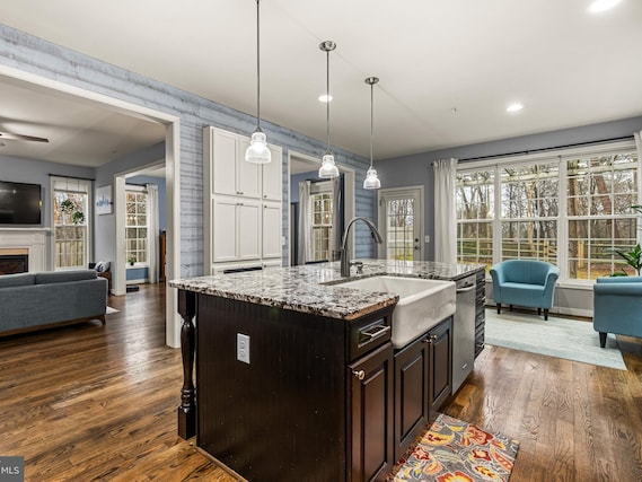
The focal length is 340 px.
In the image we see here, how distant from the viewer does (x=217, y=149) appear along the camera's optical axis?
3539 millimetres

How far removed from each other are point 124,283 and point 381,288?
5.87m

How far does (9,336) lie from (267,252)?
3.05 m

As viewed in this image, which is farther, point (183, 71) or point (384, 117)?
point (384, 117)

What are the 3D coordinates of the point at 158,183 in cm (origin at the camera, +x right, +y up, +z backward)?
(-409, 144, -827)

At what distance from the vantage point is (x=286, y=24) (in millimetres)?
2386

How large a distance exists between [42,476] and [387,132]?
491 cm

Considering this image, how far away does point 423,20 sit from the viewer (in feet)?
7.84

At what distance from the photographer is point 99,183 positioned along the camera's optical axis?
22.6 ft

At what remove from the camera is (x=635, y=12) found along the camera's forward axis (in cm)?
236

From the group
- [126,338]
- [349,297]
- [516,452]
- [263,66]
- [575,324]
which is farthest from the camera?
[575,324]

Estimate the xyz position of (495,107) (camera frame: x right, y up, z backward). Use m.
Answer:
(2.05, 1.57, -4.05)

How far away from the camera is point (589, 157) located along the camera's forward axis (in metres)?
4.83

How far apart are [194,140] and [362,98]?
73.9 inches

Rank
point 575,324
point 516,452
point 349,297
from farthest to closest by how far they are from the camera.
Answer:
point 575,324, point 516,452, point 349,297

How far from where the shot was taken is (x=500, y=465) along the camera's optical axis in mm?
1736

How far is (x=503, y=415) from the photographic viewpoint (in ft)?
7.31

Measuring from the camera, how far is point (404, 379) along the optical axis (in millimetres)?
1588

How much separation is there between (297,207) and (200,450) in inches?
258

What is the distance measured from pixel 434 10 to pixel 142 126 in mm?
3819

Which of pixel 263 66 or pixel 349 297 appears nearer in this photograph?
pixel 349 297

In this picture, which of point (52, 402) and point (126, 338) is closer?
point (52, 402)

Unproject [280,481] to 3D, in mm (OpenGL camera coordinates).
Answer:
(-173, -1011, -1407)
